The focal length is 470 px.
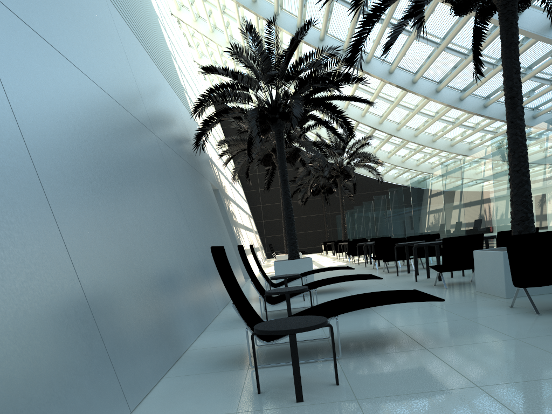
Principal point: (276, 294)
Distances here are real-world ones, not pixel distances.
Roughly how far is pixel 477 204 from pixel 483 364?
8.49 m

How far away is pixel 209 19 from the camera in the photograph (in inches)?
871

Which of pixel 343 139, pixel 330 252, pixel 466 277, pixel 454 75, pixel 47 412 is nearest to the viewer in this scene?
pixel 47 412

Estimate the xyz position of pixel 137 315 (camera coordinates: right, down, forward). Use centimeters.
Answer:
(-126, 19, 427)

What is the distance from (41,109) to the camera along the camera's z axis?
12.2 feet

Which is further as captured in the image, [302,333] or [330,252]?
[330,252]

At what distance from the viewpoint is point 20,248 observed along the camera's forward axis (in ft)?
8.99

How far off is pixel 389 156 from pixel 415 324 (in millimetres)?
26216

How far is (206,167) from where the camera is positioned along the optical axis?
577 inches

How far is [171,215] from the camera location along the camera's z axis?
720 centimetres

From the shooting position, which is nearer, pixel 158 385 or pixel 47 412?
pixel 47 412

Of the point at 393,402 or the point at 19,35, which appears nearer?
the point at 393,402

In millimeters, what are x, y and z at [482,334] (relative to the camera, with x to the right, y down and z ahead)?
(2023, 392, 4599)

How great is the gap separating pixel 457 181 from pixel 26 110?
10664 millimetres

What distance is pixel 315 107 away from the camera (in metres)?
12.1

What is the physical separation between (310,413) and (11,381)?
172 cm

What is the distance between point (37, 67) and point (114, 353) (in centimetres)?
251

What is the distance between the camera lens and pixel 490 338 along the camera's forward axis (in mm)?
4414

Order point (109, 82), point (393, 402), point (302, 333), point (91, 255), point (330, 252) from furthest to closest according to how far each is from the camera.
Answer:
point (330, 252)
point (109, 82)
point (302, 333)
point (91, 255)
point (393, 402)

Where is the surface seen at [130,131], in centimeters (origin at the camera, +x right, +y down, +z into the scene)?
(-199, -223, 643)

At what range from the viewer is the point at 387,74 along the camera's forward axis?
58.3 feet

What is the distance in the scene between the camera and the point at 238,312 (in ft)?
13.9

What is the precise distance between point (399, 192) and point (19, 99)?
1563cm
